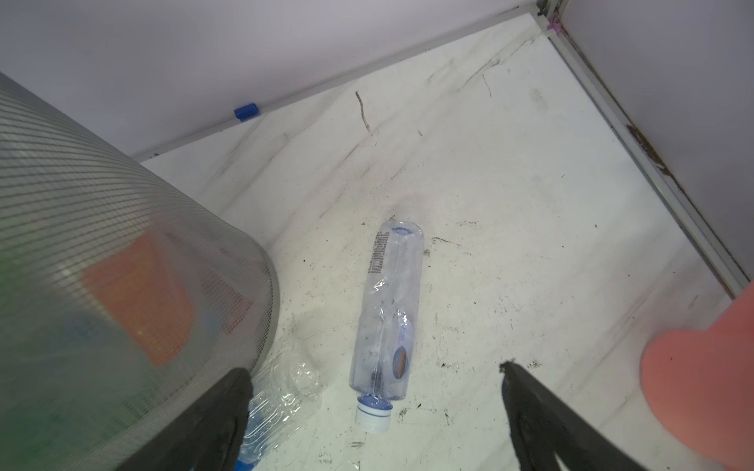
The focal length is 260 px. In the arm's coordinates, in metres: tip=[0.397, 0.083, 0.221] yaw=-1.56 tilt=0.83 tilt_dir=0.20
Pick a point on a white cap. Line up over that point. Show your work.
White cap: at (373, 419)
Going straight down, the gripper lands at: (405, 348)
Gap right in the picture ~ -0.031 m
Gap up in the picture ~ -0.054 m
Picture right, in the arm's axes = (cos(yaw), sin(yaw)) = (cos(-1.56), sin(-1.56)) = (0.011, -1.000)
Picture up, in the arm's axes = (-sin(yaw), cos(yaw)) = (1.000, 0.011)
Move = gap right * picture right + gap up * picture up = -0.031 * (0.011, -1.000) + (-0.054) * (1.000, 0.011) = (-0.054, 0.030) m
Target = tip + move = (0.397, 0.083) + (-0.054, 0.030) = (0.343, 0.113) m
Distance to move = sqrt((-0.054)**2 + 0.030**2) = 0.062 m
Lined up already (within 0.02 m)? 0.062 >= 0.02, so no
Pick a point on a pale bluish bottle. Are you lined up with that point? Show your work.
Pale bluish bottle: at (383, 350)
Going straight down, the gripper lands at: (405, 348)
Gap right in the picture ~ -0.020 m
Gap up in the picture ~ -0.001 m
Picture right, in the arm's axes = (cos(yaw), sin(yaw)) = (cos(-1.56), sin(-1.56)) = (0.011, -1.000)
Picture up, in the arm's axes = (-sin(yaw), cos(yaw)) = (1.000, 0.011)
Move = gap right * picture right + gap up * picture up = -0.020 * (0.011, -1.000) + (-0.001) * (1.000, 0.011) = (-0.001, 0.020) m
Target = tip + move = (0.397, 0.083) + (-0.001, 0.020) = (0.396, 0.103) m
Distance to move = sqrt((-0.001)**2 + 0.020**2) = 0.02002 m
Lined up (within 0.02 m)? 0.02002 >= 0.02, so no
